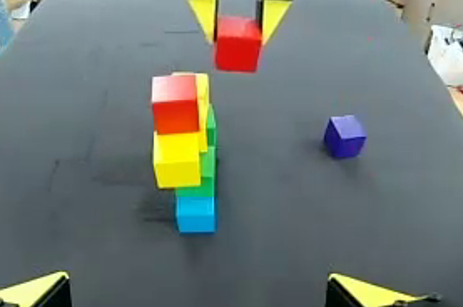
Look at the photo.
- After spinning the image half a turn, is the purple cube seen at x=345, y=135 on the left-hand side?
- yes
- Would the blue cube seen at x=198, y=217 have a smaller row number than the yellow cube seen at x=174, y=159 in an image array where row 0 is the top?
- no
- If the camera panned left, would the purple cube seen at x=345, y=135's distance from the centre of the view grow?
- yes
